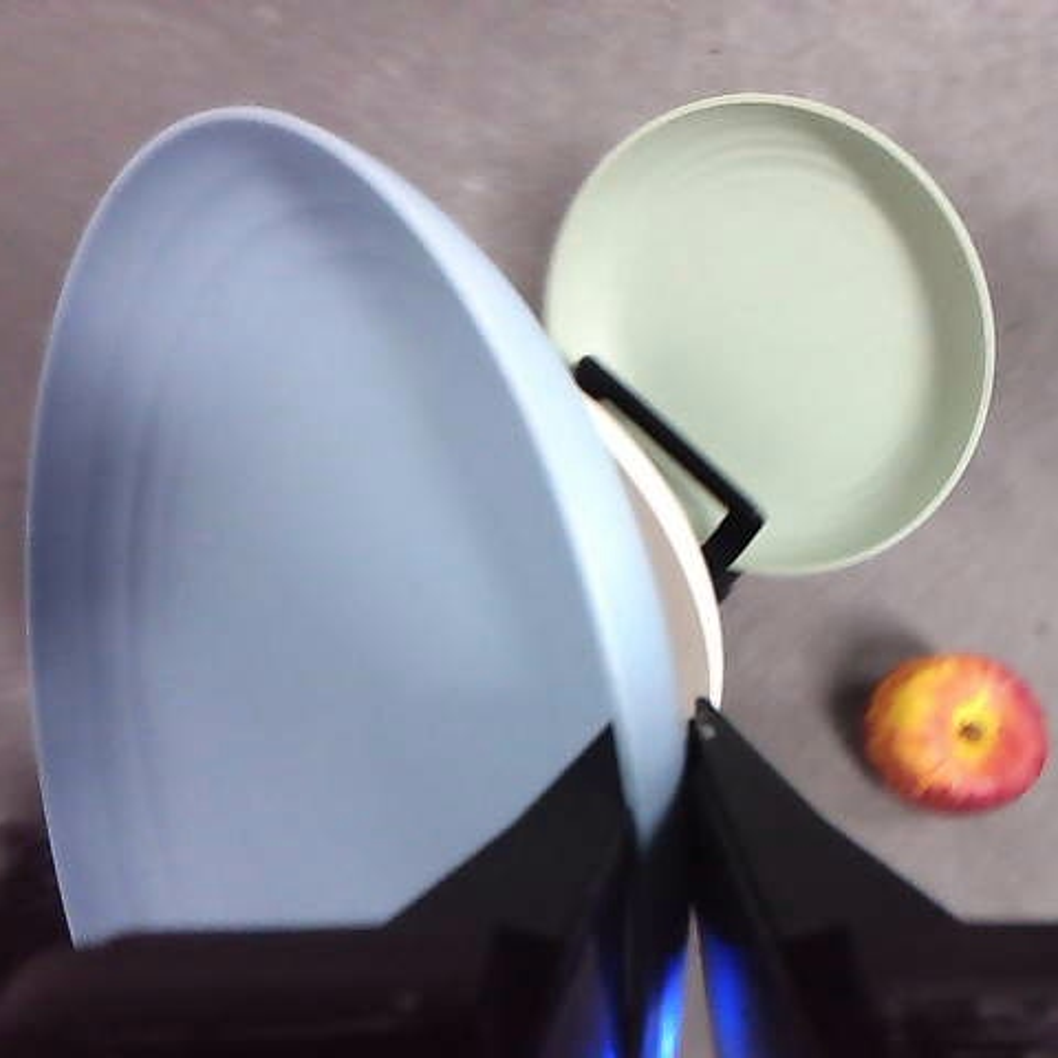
Give me the direct distance from the apple seen at <953, 726> to the green plate seen at <763, 263>. Use millimeters.
Answer: 221 mm or so.
Grasp planning: width of the apple seen at <953, 726>? Use millimeters.
Answer: It's about 81 mm across.
